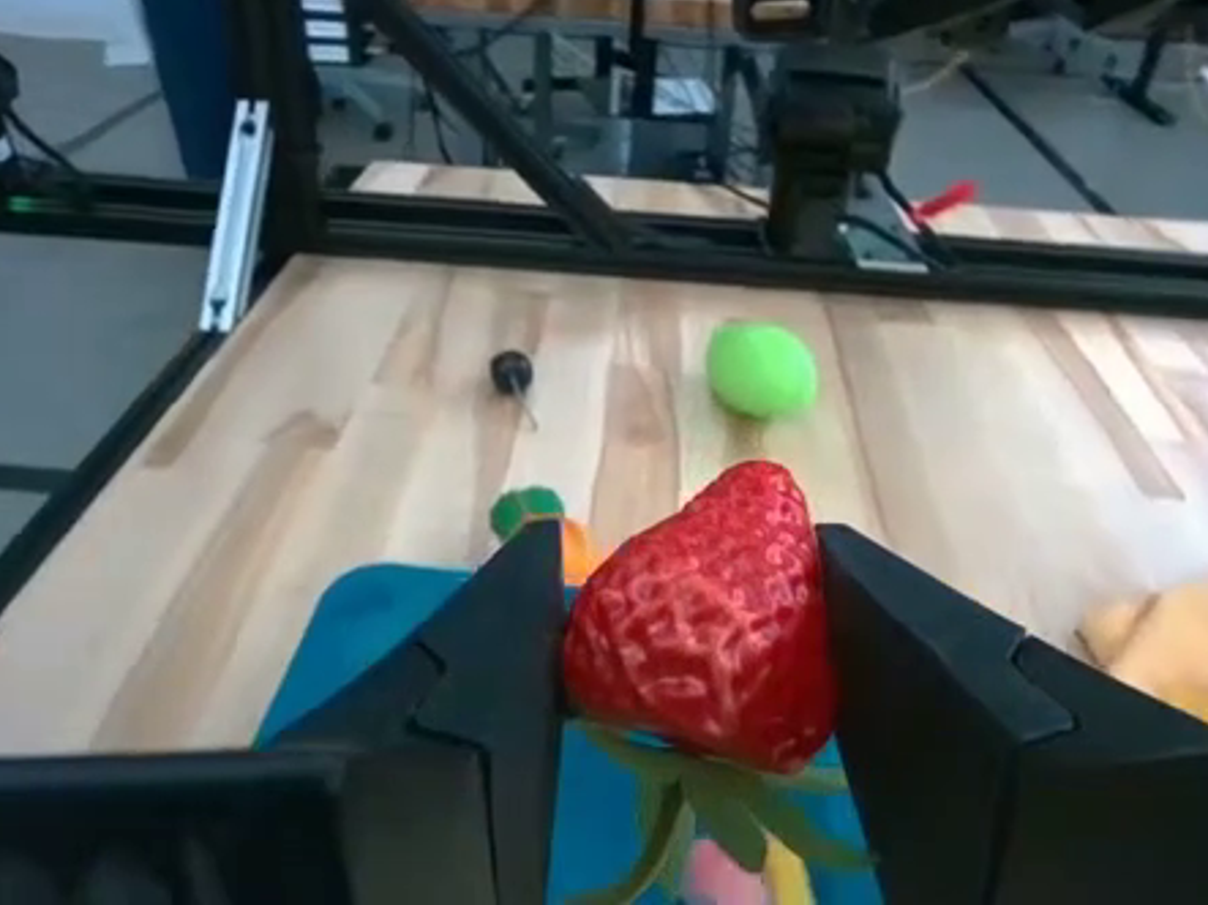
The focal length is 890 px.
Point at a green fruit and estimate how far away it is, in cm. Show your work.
Location: (759, 358)
Opposite edges: (707, 370), (816, 370)
Span in pixels = 816 - 707 = 109 px
Real span ≈ 5.9 cm
Distance from the camera = focal length * real span / span in pixels = 890 * 5.9 / 109 = 48.2 cm
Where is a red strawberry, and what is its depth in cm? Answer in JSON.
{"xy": [693, 636], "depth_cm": 8.7}
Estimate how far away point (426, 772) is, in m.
0.051
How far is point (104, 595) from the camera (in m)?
0.363
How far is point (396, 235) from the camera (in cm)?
62.2
